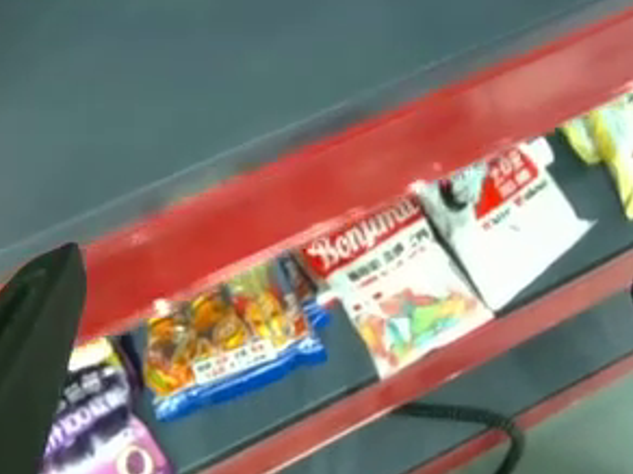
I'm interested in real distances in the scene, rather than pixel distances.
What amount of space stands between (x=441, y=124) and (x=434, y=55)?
28mm

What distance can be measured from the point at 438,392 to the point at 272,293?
19.10 inches

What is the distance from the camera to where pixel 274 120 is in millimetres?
289

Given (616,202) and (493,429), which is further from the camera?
(493,429)

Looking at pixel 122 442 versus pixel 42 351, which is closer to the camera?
pixel 42 351

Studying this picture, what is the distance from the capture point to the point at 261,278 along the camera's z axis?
677mm

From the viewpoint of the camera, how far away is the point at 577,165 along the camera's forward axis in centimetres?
76.2

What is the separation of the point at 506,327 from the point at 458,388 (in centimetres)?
38.7

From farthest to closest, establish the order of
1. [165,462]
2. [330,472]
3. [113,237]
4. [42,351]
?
[330,472] → [165,462] → [113,237] → [42,351]

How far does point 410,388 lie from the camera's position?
68.3 centimetres

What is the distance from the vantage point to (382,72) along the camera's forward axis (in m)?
0.30

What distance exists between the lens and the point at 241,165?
28.0cm

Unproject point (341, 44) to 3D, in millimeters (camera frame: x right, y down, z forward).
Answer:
(10, -80, 308)

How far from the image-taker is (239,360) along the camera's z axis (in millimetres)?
639

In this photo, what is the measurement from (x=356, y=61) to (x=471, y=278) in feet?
1.42

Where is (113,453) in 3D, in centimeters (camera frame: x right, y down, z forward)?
(-18.1, 19.4, 61.8)

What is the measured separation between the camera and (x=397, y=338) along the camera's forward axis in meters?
0.67

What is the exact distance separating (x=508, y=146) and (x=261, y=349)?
0.38m

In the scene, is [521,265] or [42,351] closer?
[42,351]

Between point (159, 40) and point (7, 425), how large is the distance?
0.823ft

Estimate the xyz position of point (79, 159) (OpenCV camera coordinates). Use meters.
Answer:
(-0.094, -0.030, 0.284)

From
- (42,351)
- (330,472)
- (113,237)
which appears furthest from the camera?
(330,472)

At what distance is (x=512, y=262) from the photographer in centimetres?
69.7
